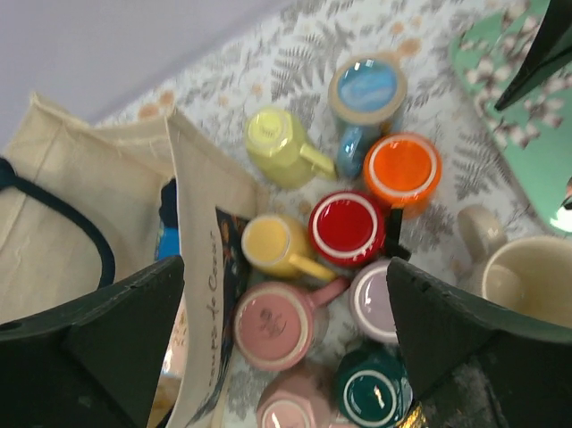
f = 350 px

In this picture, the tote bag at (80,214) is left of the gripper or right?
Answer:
left
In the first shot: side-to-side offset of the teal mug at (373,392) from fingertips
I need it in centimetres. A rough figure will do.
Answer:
right by 8 cm
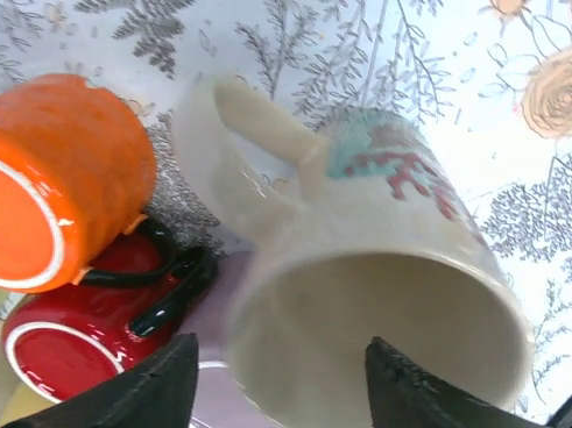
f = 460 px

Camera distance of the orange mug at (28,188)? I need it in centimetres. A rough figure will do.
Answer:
18 cm
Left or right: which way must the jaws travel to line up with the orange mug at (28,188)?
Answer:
left
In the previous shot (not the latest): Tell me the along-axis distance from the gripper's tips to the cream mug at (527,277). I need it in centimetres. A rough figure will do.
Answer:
11 cm
